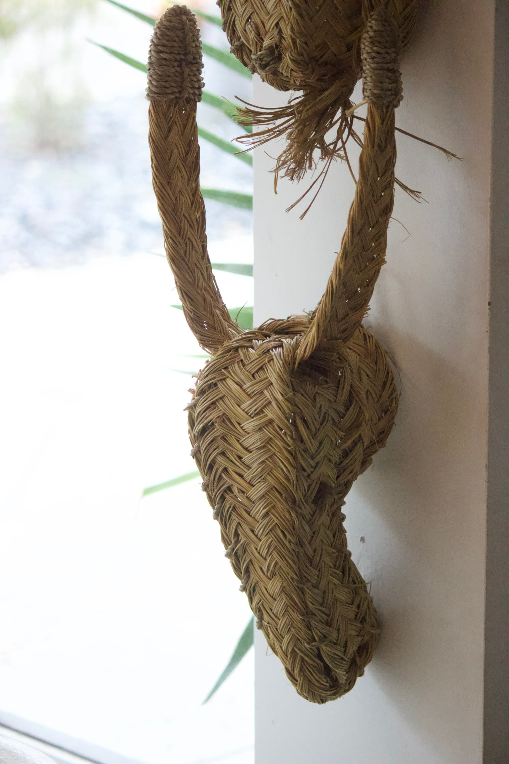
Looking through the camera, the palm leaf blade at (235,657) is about 88.7 centimetres away.
